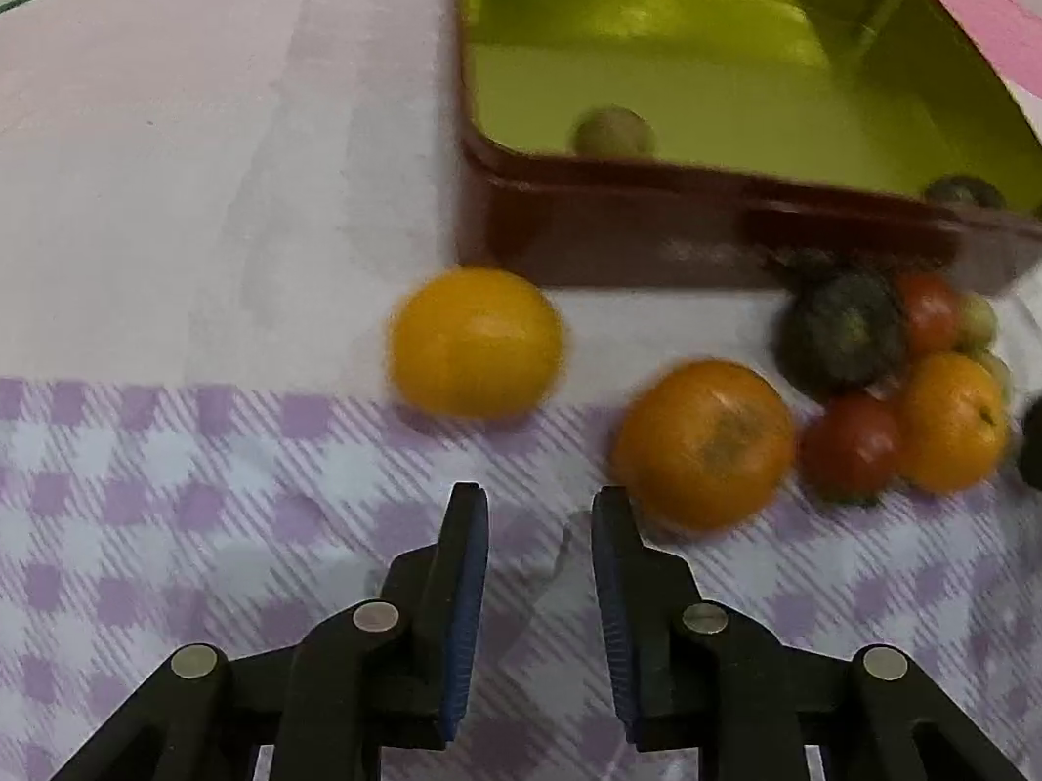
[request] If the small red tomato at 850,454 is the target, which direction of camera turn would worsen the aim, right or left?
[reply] left
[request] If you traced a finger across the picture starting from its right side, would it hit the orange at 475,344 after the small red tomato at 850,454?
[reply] yes
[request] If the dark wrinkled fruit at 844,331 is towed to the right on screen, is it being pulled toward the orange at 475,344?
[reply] no
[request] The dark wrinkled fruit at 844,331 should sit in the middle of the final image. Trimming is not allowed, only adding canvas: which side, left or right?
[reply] right
